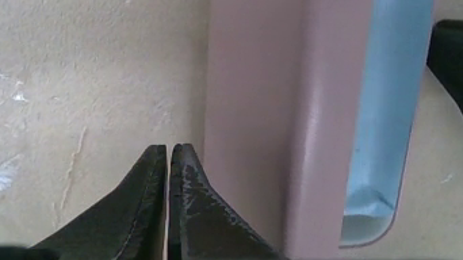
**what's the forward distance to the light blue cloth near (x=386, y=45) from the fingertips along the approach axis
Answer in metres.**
0.031 m

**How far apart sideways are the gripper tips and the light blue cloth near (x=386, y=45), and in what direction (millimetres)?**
right: 66 mm

